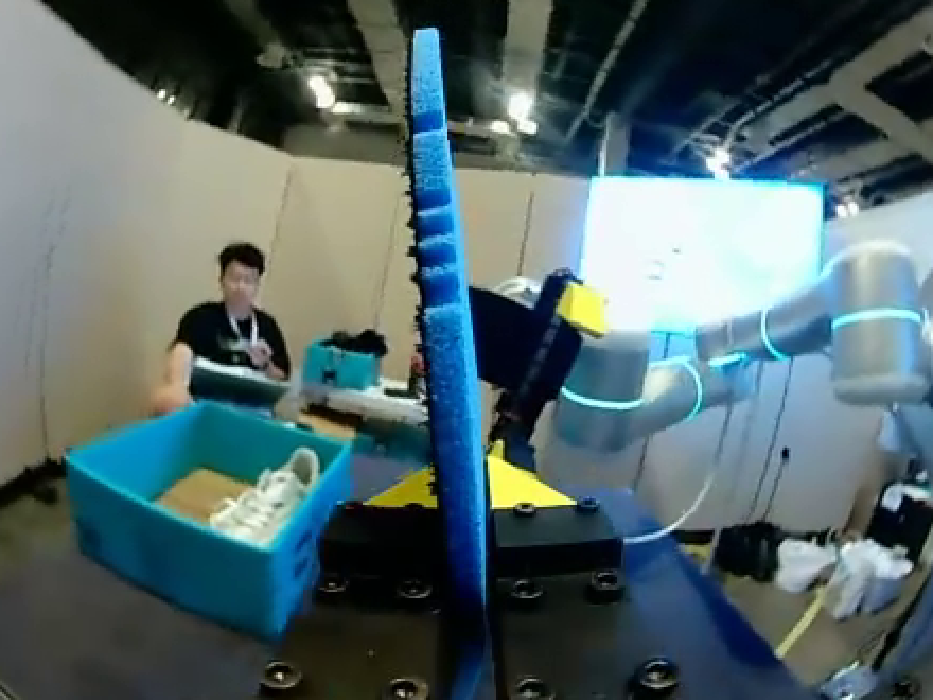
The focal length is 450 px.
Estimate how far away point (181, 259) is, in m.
2.17
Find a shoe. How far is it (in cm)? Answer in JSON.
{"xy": [257, 514], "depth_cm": 47.9}
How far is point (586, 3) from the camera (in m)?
3.73
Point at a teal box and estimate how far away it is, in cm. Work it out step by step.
Location: (327, 365)
Endpoints: (303, 361), (379, 373)
Size in pixels = √((379 - 303)² + (373 - 361)²) = 77 px
Real size ≈ 33.7 cm
Depth = focal length × real size / size in pixels = 450 × 33.7 / 77 = 196.9 cm
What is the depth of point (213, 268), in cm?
234.6
